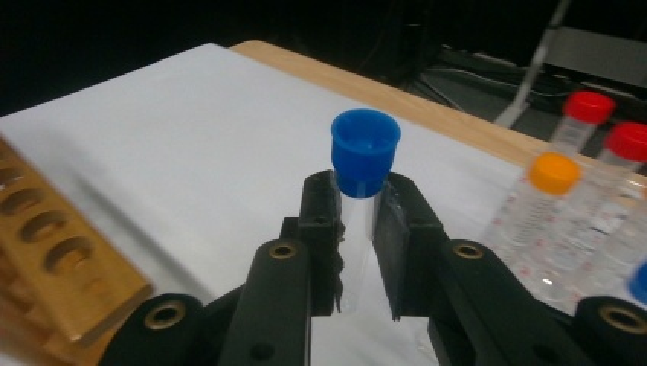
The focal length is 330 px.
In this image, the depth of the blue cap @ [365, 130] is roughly 7 cm.
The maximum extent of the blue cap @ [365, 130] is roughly 2 cm.
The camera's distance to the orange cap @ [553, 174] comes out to 16 cm.
